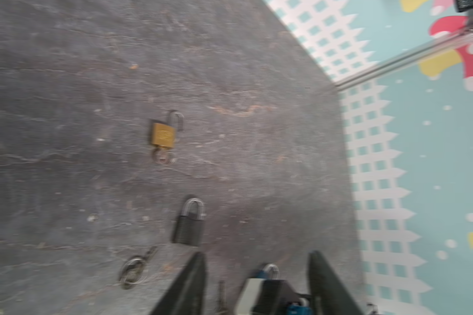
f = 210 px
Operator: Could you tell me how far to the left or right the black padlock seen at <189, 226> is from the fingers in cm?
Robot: 7.5 cm left.
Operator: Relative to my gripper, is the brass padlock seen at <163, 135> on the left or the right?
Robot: Left.
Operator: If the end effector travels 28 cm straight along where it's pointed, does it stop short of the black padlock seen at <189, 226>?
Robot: Nope.
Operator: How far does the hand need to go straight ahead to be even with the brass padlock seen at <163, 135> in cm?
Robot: 16.6 cm.
